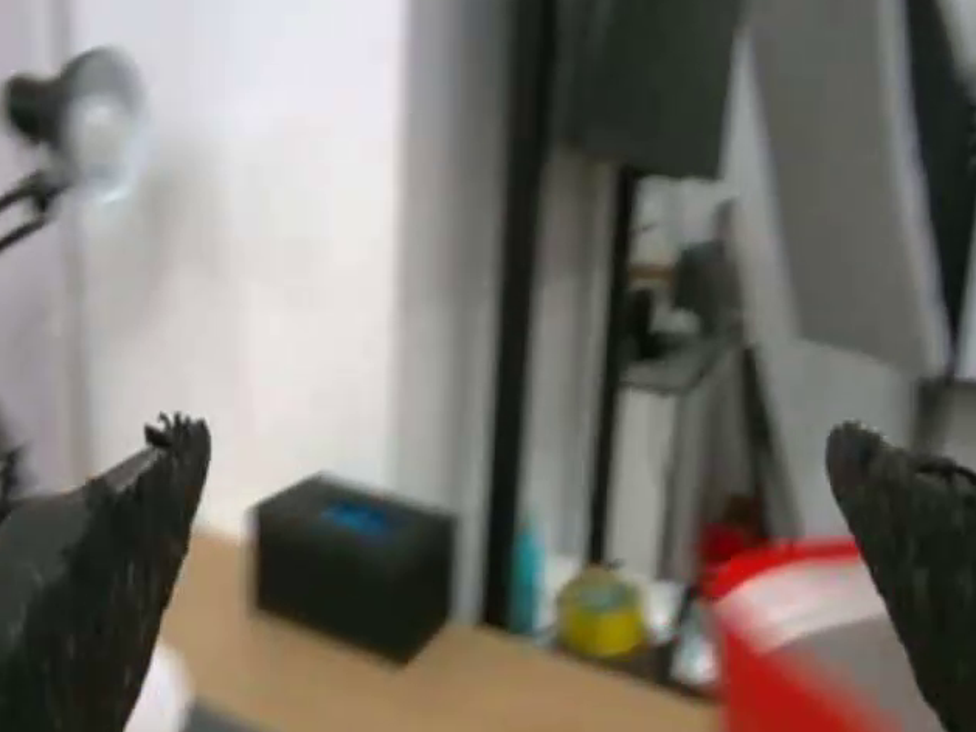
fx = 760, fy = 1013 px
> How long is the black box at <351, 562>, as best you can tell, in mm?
215
